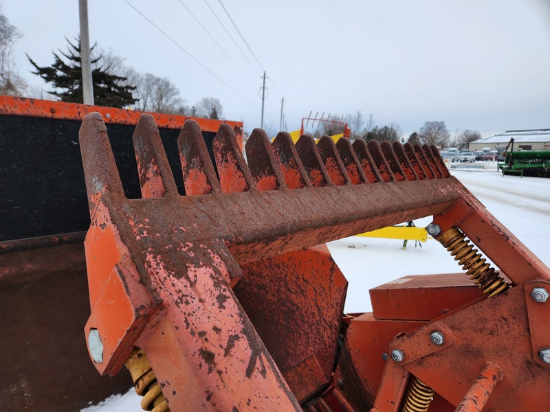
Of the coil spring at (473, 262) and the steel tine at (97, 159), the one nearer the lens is the steel tine.
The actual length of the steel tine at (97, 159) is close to 16 centimetres.
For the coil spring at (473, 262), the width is 6 centimetres.
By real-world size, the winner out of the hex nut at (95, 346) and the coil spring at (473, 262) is the coil spring.
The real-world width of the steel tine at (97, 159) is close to 5 centimetres.
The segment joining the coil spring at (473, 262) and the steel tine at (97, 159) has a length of 107 centimetres.
